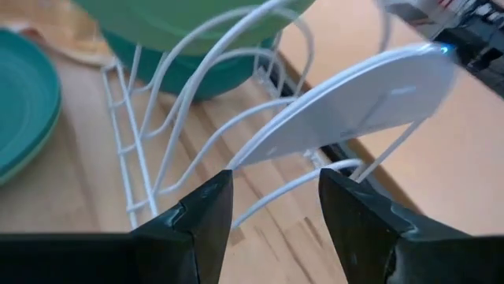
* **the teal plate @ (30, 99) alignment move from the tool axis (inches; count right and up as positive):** -9.8, 0.0
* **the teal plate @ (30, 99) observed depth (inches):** 10.8
